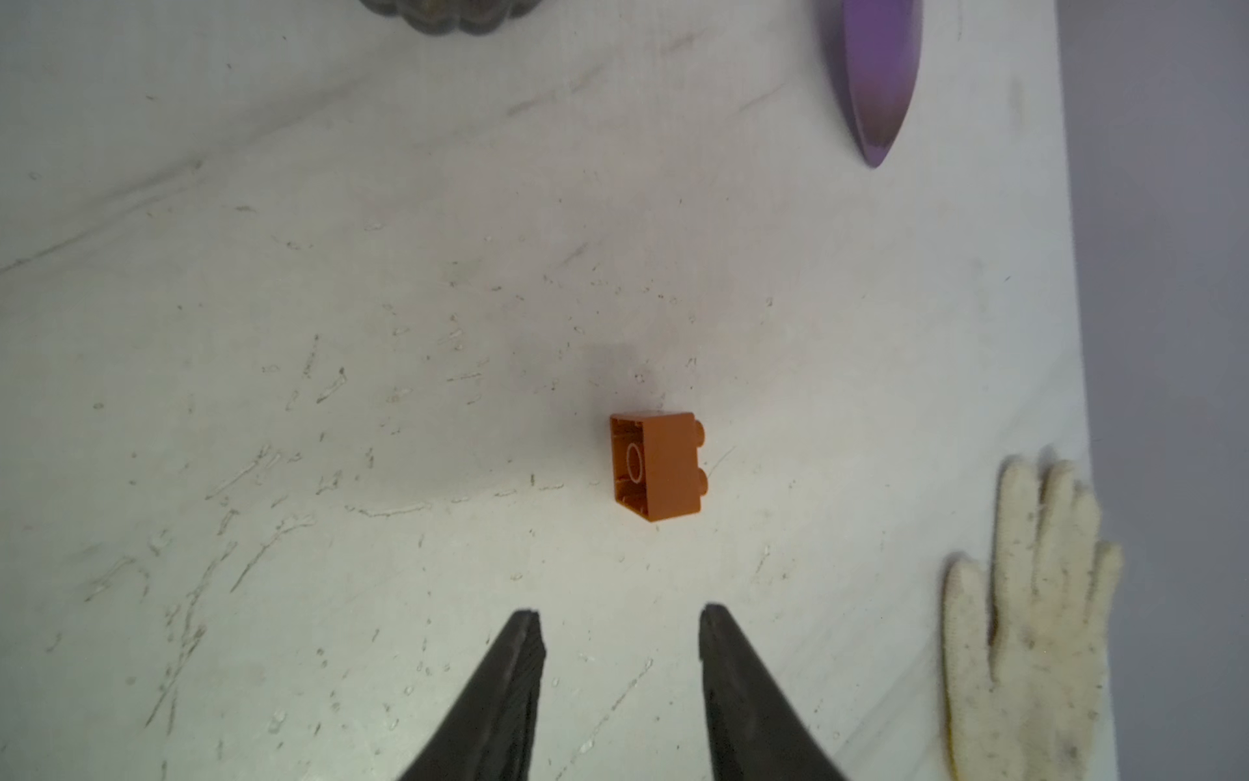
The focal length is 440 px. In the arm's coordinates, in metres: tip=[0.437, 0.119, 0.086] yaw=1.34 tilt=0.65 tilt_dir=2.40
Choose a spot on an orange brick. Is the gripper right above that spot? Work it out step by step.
Orange brick: at (658, 467)
Spot straight below the gripper: (553, 547)
Error right in the image ~ 0.027 m
Error up in the image ~ 0.029 m
Image right, in the arm's axes = (cos(yaw), sin(yaw)) = (cos(1.34), sin(1.34)) = (0.229, 0.973)
Image up, in the arm's axes = (-sin(yaw), cos(yaw)) = (-0.973, 0.229)
Move = error right * image right + error up * image up = 0.027 * (0.229, 0.973) + 0.029 * (-0.973, 0.229) = (-0.022, 0.033) m
New position = tip + move = (0.437, 0.119) + (-0.022, 0.033) = (0.415, 0.152) m
Length of the move = sqrt((-0.022)**2 + 0.033**2) = 0.040 m
Lined up (within 0.02 m)? 0.040 >= 0.02, so no
